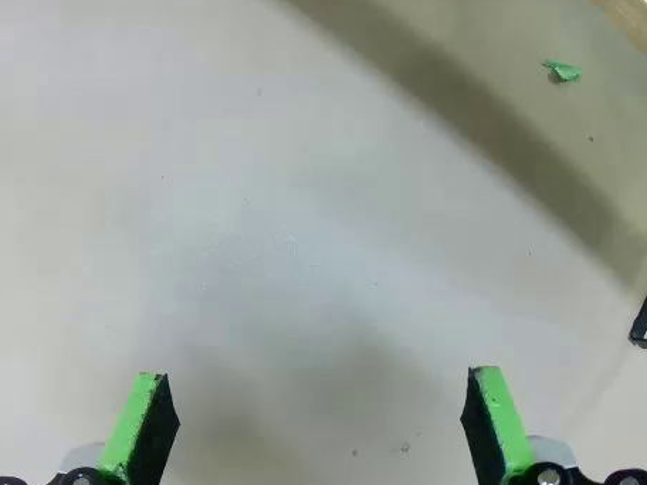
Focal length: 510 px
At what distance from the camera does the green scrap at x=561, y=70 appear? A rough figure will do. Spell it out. Twenty-eight centimetres
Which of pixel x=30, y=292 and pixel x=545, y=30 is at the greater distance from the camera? Pixel x=545, y=30
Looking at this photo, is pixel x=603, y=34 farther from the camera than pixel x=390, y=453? Yes
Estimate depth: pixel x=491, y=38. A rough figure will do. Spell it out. Twenty-seven centimetres
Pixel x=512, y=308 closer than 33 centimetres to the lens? Yes
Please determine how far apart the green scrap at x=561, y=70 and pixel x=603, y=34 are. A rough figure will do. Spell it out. Five centimetres
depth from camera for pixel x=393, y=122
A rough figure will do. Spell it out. Twenty-six centimetres
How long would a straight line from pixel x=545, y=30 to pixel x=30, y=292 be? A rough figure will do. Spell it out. Thirty-three centimetres
